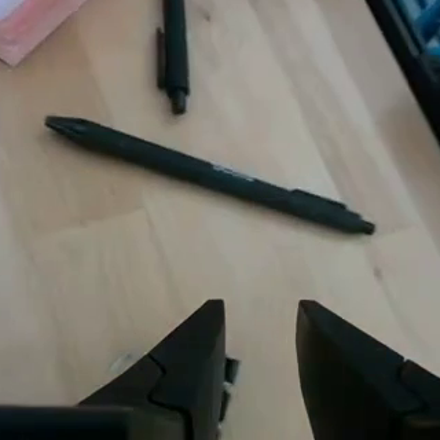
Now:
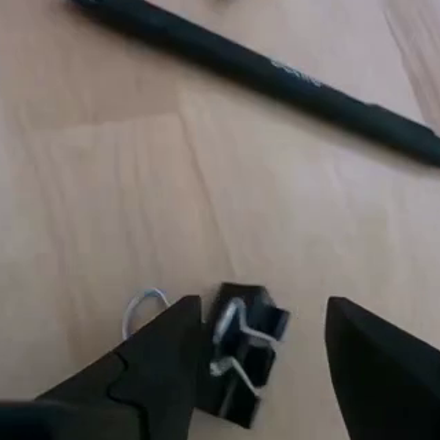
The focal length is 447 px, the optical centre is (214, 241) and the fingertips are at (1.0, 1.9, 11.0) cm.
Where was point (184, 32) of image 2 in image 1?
[146, 150]
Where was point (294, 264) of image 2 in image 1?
[242, 319]
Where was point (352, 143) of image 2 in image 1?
[282, 222]
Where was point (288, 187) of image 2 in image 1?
[233, 261]
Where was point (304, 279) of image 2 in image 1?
[250, 329]
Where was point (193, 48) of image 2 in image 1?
[153, 162]
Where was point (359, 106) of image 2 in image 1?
[284, 193]
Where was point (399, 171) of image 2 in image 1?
[321, 239]
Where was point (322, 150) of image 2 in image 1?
[259, 230]
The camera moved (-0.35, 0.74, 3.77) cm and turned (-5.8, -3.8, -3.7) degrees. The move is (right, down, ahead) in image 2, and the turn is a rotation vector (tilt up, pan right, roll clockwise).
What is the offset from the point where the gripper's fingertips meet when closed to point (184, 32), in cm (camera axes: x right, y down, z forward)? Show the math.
Same point in image 1: (146, 150)
Lens distortion: small
Corrected for the turn = (146, 150) rotated by (5.8, 3.8, 3.7) degrees = (182, 99)
Parallax in y = 99 − 32 = 67 px
Pixels from centre = 99 − 241 = -142 px
Depth = (focal length × move down − pixels from centre × move ahead) ÷ parallax = (447 × 0.74 − (-142) × 3.77) ÷ 67 = (330.78 − (-535.34)) ÷ 67 = 866.12 ÷ 67 = 12.9 cm
Right of the camera = (x − centre x) × depth ÷ focal length = (184 − 214) × 12.9 ÷ 447 = -0.9 cm
Down from the camera = (y − centre y) × depth ÷ focal length = (32 − 241) × 12.9 ÷ 447 = -6.0 cm
From the fingertips = (right, down, depth) − fingertips = (-0.9, -6.0, 12.9) − (1.0, 1.9, 11.0) = (-1.9, -7.9, 1.9) cm
Is that point where the fingertips would close? no
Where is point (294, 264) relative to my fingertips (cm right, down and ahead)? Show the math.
Same point in image 1: (242, 319)
Lens distortion: small
Corrected for the turn = (242, 319) rotated by (5.8, 3.8, 3.7) degrees = (268, 276)
Parallax in x = 268 − 294 = -26 px
Pixels from centre = 268 − 214 = 54 px
Depth = (focal length × move right − pixels from centre × move ahead) ÷ parallax = (447 × (-0.35) − 54 × 3.77) ÷ (-26) = (-156.45 − 203.58) ÷ (-26) = -360.03 ÷ (-26) = 13.8 cm
Right of the camera = (x − centre x) × depth ÷ focal length = (294 − 214) × 13.8 ÷ 447 = 2.5 cm
Down from the camera = (y − centre y) × depth ÷ focal length = (264 − 241) × 13.8 ÷ 447 = 0.7 cm
From the fingertips = (right, down, depth) − fingertips = (2.5, 0.7, 13.8) − (1.0, 1.9, 11.0) = (1.5, -1.2, 2.8) cm
Is that point where the fingertips would close? no
